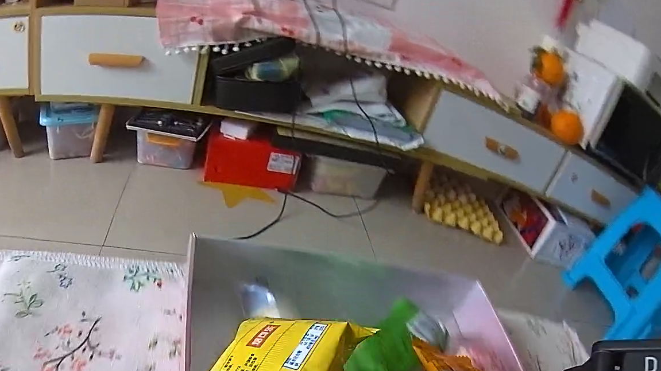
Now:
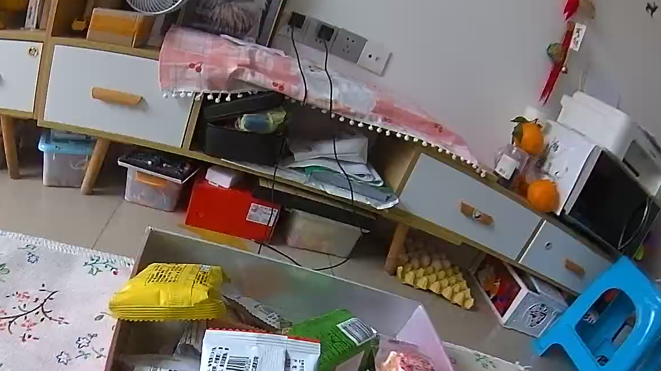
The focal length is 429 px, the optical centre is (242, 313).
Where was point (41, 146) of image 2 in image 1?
[42, 121]
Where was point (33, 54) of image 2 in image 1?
[19, 29]
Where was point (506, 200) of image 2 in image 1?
[531, 134]
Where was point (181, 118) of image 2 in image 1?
[188, 74]
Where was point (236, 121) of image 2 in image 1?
[247, 71]
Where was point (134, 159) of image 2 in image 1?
[143, 120]
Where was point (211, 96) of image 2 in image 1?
[217, 48]
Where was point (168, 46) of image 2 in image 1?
[164, 0]
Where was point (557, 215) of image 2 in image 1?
[582, 147]
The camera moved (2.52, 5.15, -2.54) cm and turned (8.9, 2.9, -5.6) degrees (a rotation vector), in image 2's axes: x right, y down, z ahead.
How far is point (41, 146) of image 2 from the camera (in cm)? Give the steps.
In image 1: (42, 121)
Lens distortion: too large to triangulate
Depth by eye ≈ 93.1 cm
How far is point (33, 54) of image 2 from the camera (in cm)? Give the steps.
In image 1: (19, 29)
Lens distortion: too large to triangulate
Depth by eye ≈ 76.3 cm
